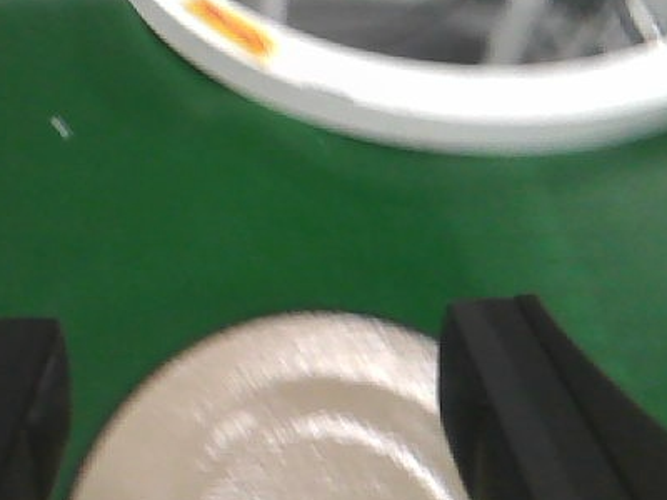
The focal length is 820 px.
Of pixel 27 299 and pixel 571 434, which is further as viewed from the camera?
pixel 27 299

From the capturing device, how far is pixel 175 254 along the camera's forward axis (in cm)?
46.4

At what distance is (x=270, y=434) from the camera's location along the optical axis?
387 mm

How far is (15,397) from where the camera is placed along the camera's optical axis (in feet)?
0.326

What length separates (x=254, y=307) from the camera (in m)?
0.448

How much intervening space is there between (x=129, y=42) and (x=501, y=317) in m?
0.497

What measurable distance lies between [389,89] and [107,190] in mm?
183

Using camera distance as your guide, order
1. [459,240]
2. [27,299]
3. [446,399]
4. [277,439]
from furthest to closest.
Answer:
[459,240] > [27,299] > [277,439] > [446,399]

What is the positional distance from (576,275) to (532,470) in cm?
40.9

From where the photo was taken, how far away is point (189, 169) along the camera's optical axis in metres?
0.500

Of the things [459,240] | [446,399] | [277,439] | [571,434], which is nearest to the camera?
[571,434]

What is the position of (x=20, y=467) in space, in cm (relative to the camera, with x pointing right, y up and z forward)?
(-3.6, -2.5, 9.7)

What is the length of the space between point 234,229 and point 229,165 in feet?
0.159

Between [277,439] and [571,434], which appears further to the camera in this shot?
[277,439]

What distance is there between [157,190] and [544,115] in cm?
23.8

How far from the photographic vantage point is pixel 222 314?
444 mm

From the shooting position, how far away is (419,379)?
15.68 inches

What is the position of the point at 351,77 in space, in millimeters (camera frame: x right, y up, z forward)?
(11, 107, 506)

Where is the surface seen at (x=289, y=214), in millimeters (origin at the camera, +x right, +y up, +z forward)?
(-26, 21, 487)

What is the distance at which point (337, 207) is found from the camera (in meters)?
0.493

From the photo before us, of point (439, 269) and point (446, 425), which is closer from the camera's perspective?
point (446, 425)

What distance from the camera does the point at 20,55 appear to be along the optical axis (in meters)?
0.542

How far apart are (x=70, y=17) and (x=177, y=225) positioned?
0.672 ft
